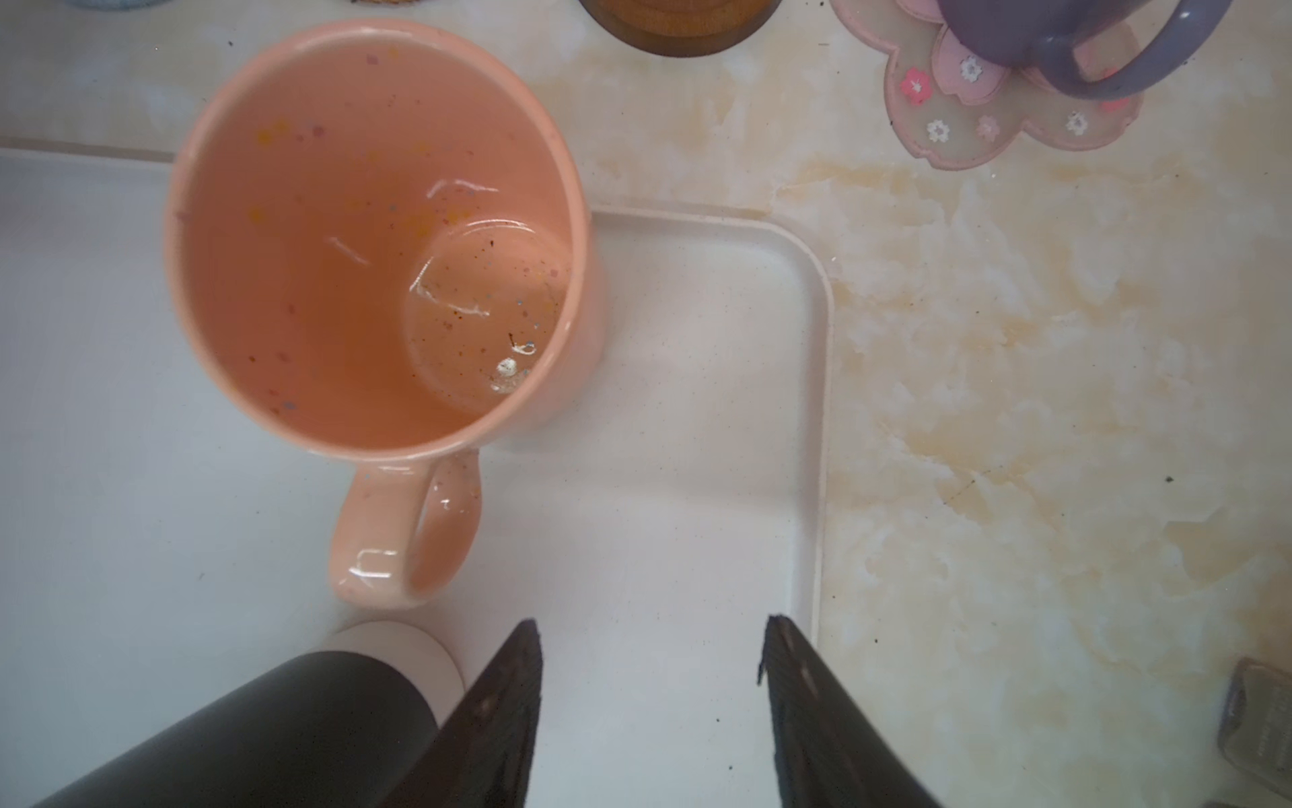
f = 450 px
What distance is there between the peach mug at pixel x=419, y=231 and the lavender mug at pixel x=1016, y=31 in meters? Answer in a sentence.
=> distance from the peach mug at pixel x=419, y=231 to the lavender mug at pixel x=1016, y=31 is roughly 0.250 m
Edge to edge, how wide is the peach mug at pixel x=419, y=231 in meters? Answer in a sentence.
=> The peach mug at pixel x=419, y=231 measures 0.087 m across.
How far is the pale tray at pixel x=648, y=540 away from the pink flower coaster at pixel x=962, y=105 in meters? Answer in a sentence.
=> Measured point to point, the pale tray at pixel x=648, y=540 and the pink flower coaster at pixel x=962, y=105 are 0.230 m apart.
